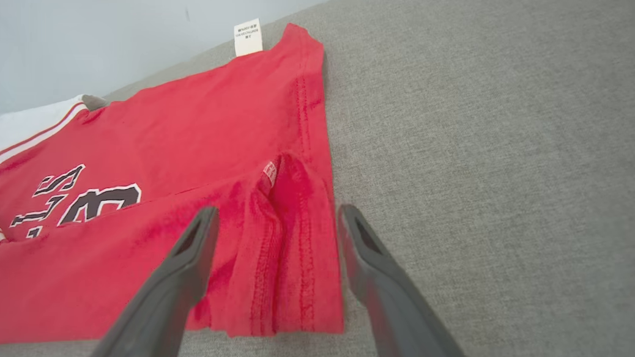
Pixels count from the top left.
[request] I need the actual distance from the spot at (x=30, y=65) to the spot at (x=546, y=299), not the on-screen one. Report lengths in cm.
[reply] approximately 73.9 cm
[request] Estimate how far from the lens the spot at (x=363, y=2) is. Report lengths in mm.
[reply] approximately 294 mm
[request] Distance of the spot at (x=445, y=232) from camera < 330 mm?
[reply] yes
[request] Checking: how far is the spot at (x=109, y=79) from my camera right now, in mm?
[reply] approximately 517 mm
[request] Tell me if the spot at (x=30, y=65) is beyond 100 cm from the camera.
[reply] no
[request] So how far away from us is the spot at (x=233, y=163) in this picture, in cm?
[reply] approximately 20.4 cm
